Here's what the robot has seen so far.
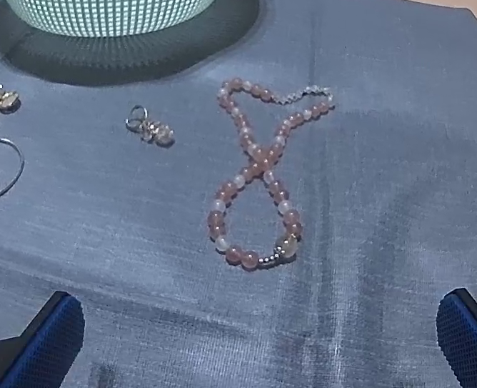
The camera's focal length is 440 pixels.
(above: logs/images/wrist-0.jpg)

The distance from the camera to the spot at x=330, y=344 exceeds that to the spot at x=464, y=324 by 5 cm.
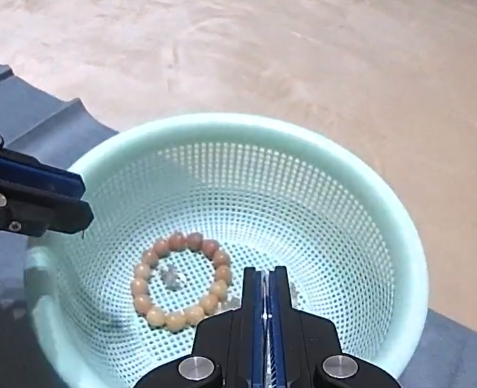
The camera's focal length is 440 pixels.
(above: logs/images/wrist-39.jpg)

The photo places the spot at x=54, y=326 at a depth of 18 cm.
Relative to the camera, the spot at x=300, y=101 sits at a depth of 43 cm.
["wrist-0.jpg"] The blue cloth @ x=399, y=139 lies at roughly 22 cm from the camera.
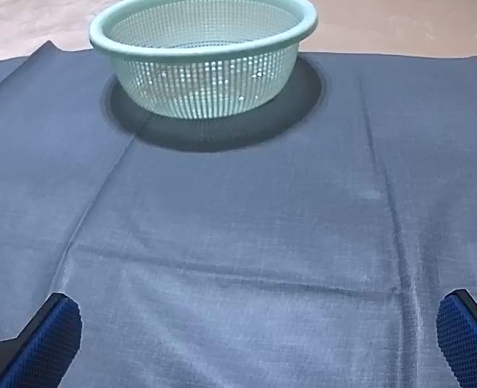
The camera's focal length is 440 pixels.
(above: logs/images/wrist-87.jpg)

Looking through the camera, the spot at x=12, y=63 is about 51 cm away.
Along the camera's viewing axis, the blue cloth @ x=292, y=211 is 29 cm out.
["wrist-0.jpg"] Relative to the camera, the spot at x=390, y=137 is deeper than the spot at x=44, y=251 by 6 cm.
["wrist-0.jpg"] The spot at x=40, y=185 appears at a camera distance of 18 cm.
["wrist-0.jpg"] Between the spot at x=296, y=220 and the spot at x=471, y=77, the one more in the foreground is the spot at x=296, y=220.
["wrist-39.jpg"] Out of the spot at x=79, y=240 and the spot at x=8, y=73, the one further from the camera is the spot at x=8, y=73.
